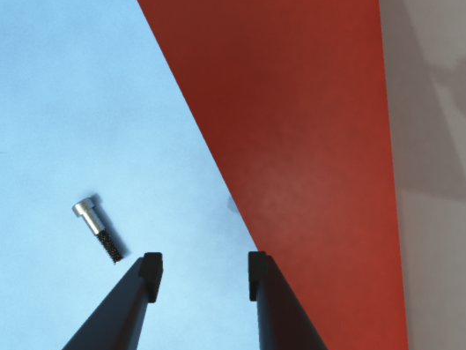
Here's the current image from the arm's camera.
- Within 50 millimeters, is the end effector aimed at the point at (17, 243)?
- No.
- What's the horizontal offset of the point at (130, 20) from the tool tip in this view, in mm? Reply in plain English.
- Around 38 millimeters to the left.
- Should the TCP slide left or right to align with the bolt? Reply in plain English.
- It's left for the bolt.
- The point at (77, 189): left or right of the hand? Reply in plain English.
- Left, that's it.
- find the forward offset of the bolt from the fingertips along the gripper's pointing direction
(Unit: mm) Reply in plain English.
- Roughly 48 millimeters.
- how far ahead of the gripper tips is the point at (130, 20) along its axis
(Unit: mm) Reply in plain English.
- I'd say 83 millimeters.
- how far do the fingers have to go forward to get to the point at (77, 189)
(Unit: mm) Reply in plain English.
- 61 millimeters more.
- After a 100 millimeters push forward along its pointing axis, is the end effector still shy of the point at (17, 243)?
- No.
